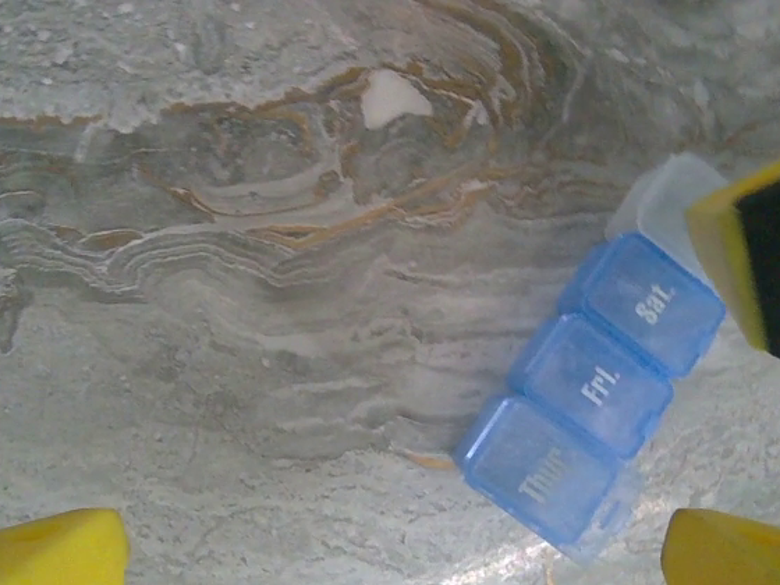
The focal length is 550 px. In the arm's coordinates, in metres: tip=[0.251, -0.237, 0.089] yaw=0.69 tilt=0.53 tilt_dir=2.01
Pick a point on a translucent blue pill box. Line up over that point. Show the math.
Translucent blue pill box: pixel (570, 490)
Spot straight below the gripper: (359, 466)
Offset right in the image ≈ 0.055 m
Offset up in the image ≈ -0.004 m
Image right, in the arm's axes = (cos(yaw), sin(yaw)) = (cos(0.69), sin(0.69)) = (0.771, 0.637)
Image up, in the arm's axes = (-sin(yaw), cos(yaw)) = (-0.637, 0.771)
Move = offset right * image right + offset up * image up = 0.055 * (0.771, 0.637) + (-0.004) * (-0.637, 0.771) = (0.045, 0.032) m
Goal = tip + move = (0.251, -0.237) + (0.045, 0.032) = (0.296, -0.205) m
Length of the move = sqrt(0.045^2 + 0.032^2) = 0.055 m
Already lined up (within 0.02 m)? 0.055 >= 0.02, so no
